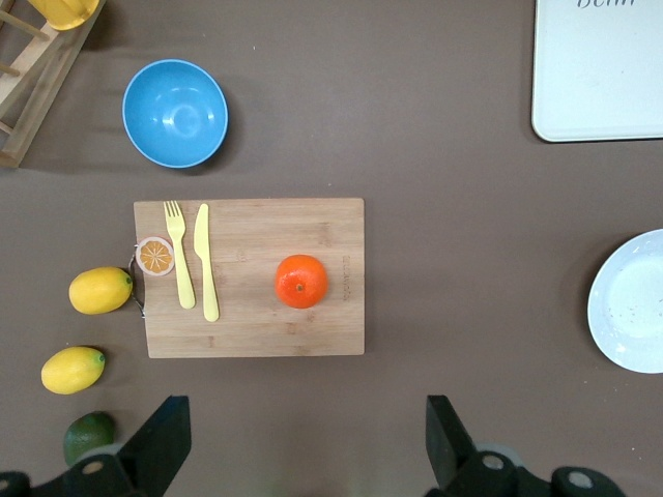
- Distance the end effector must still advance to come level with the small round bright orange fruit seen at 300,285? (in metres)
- 0.371 metres.
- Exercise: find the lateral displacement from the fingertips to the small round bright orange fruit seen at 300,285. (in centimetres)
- 3.5 centimetres to the left.
